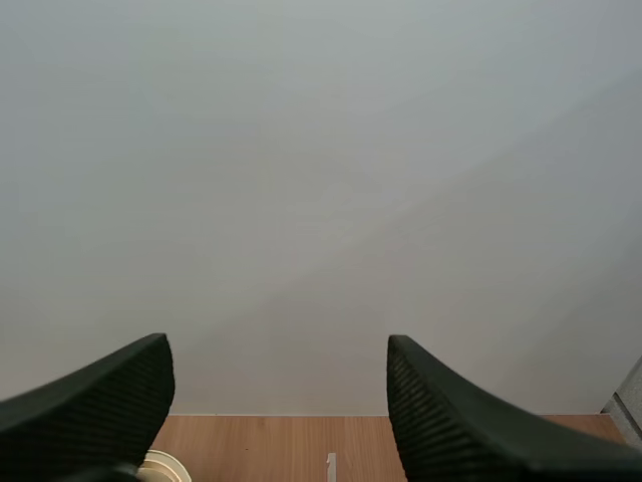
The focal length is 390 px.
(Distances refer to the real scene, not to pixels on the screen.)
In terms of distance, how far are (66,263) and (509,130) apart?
476 millimetres

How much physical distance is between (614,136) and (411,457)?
0.372 m

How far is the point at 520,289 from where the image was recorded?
449 mm

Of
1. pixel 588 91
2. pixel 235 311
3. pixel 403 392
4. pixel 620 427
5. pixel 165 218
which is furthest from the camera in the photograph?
pixel 620 427

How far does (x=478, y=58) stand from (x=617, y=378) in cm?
51.6

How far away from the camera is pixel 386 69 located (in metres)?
0.305

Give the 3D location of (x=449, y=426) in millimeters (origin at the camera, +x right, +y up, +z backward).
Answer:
(23, -33, -70)

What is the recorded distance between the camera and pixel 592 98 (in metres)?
0.320

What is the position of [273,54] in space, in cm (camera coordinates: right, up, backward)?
(-3.9, 14.7, -29.8)

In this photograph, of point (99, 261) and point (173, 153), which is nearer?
point (173, 153)

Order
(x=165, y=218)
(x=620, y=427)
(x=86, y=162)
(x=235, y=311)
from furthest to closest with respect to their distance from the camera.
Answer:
(x=620, y=427), (x=235, y=311), (x=165, y=218), (x=86, y=162)

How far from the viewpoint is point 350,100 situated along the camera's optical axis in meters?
0.320

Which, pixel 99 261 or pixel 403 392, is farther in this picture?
pixel 99 261

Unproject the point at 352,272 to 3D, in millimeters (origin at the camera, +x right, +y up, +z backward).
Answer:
(33, -31, -436)

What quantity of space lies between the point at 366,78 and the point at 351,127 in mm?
41

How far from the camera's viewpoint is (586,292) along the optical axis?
452mm

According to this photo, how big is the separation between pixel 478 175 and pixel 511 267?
129 mm

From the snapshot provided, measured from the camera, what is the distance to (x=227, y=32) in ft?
0.947

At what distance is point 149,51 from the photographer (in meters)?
0.297

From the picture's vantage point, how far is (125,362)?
0.090 metres

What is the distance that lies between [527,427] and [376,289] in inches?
15.40

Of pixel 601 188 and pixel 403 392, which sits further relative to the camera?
pixel 601 188

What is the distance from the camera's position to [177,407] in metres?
0.620
